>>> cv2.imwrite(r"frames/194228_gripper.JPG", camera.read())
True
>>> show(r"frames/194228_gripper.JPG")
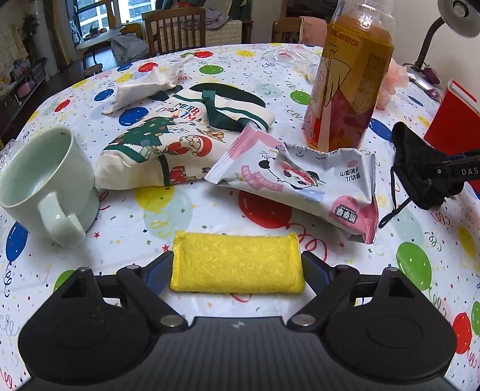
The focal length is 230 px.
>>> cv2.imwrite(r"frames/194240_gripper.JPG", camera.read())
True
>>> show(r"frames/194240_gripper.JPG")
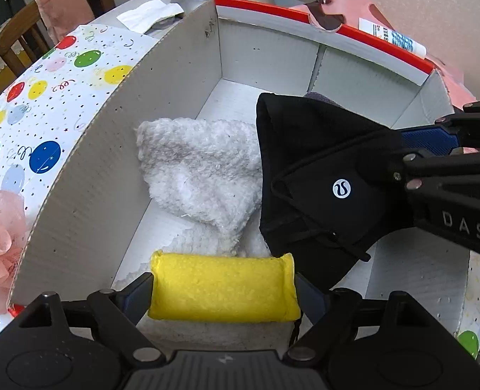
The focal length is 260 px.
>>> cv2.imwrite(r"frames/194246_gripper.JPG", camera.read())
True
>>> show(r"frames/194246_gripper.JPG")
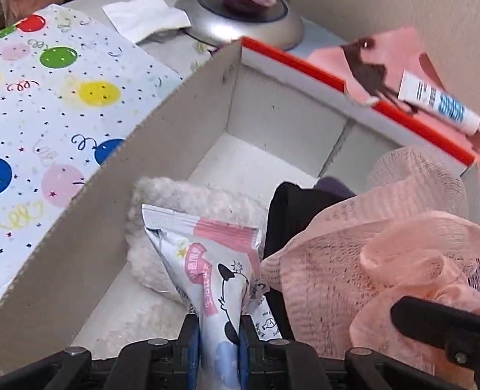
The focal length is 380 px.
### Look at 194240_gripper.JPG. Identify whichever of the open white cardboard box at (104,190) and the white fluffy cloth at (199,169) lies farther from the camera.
The white fluffy cloth.

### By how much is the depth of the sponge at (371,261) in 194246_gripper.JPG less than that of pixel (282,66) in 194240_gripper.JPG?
9.0 cm.

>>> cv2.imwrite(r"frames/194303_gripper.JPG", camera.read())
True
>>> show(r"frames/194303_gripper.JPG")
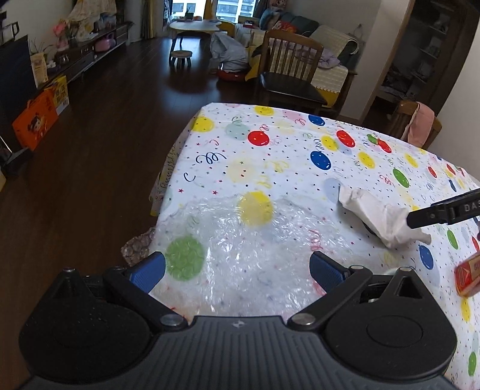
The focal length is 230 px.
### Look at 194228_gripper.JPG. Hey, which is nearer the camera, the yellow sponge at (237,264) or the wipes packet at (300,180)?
The yellow sponge.

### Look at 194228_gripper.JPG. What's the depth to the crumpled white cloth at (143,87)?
About 25.7 cm.

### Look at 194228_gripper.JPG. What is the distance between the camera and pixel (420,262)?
About 15.1 cm.

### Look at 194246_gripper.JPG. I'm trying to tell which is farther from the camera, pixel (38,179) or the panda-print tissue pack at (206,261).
Pixel (38,179).

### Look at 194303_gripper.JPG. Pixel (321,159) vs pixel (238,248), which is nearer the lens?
Pixel (238,248).

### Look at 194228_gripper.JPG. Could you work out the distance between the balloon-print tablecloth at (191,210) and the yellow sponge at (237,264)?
About 6.6 cm.

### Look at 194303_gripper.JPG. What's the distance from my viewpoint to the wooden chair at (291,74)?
About 147.6 cm.

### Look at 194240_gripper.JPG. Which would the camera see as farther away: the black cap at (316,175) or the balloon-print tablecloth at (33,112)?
The balloon-print tablecloth.

